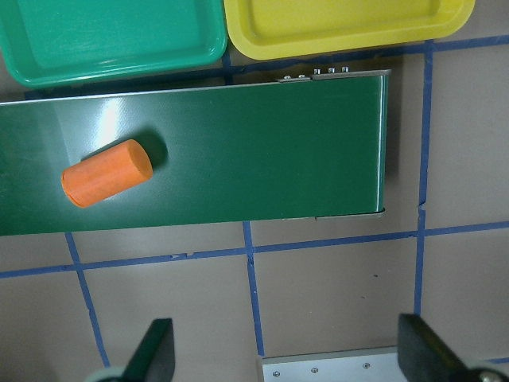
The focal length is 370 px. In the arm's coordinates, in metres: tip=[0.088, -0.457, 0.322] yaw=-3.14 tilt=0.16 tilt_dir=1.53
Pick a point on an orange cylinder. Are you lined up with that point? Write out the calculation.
Orange cylinder: pixel (122, 166)
Where the gripper would land: (268, 181)
Gap right in the image ≈ -0.149 m
Gap up in the image ≈ 0.024 m
Image right, in the arm's axes = (cos(yaw), sin(yaw)) = (cos(-3.14), sin(-3.14)) = (-1.000, -0.002)
Image up, in the arm's axes = (-sin(yaw), cos(yaw)) = (0.002, -1.000)
Move = gap right × image right + gap up × image up = -0.149 × (-1.000, -0.002) + 0.024 × (0.002, -1.000) = (0.149, -0.024) m
Goal = tip + move = (0.088, -0.457) + (0.149, -0.024) = (0.237, -0.481) m
Length of the move = √(0.149² + (-0.024)²) = 0.151 m
Lined up (within 0.02 m)? 0.151 ≥ 0.02, so no
